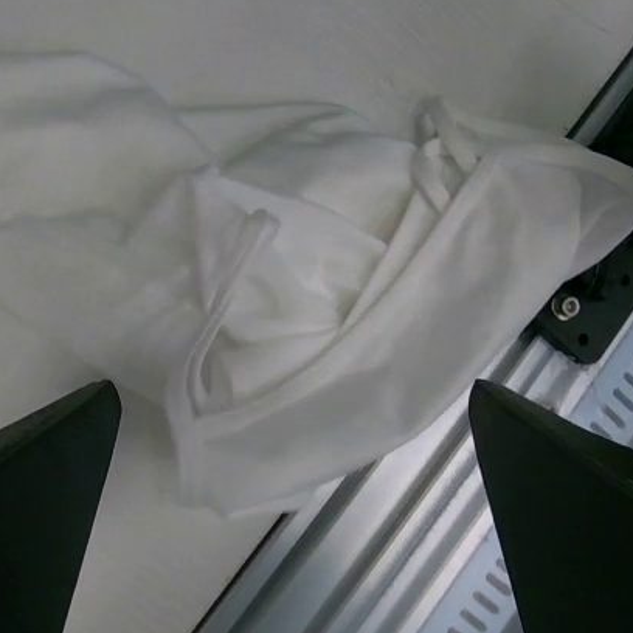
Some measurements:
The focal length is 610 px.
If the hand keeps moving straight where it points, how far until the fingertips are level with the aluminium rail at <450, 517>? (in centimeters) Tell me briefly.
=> Roughly 3.6 centimetres.
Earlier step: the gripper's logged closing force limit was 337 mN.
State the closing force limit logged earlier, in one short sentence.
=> The closing force limit logged earlier was 337 mN.
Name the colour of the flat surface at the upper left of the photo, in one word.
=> White
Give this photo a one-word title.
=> Cloth
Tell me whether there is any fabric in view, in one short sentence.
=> Yes, there is a crumpled piece of white fabric.
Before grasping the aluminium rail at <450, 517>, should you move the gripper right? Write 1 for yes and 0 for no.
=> 1
